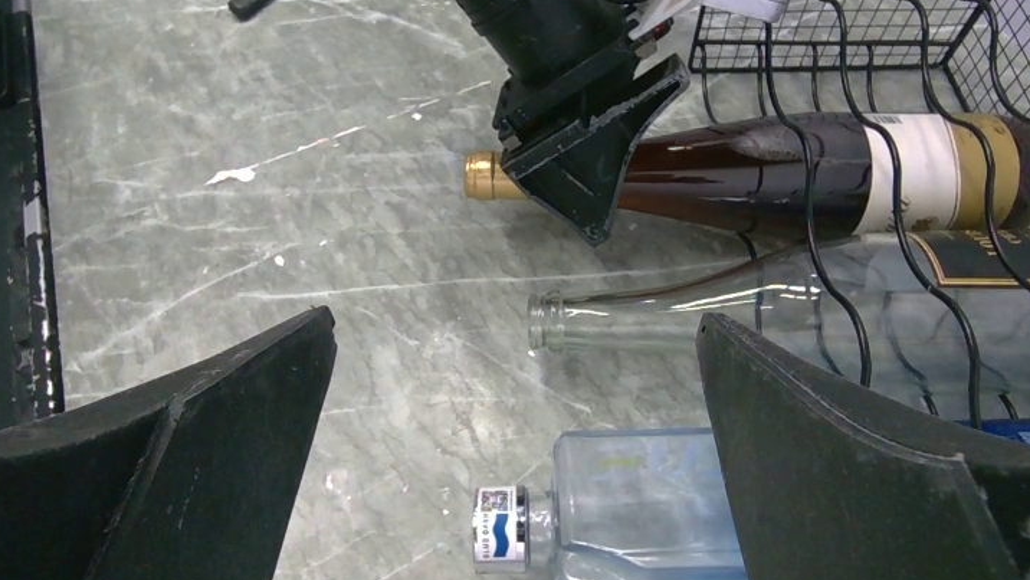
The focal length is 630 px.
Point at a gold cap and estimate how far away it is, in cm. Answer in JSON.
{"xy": [488, 184], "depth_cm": 35.2}
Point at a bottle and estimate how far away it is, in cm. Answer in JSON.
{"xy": [629, 533], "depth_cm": 23.7}
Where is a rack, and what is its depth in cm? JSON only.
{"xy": [878, 19], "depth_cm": 50.2}
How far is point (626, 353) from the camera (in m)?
0.360
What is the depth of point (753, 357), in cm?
11.2
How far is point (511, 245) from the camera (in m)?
0.399
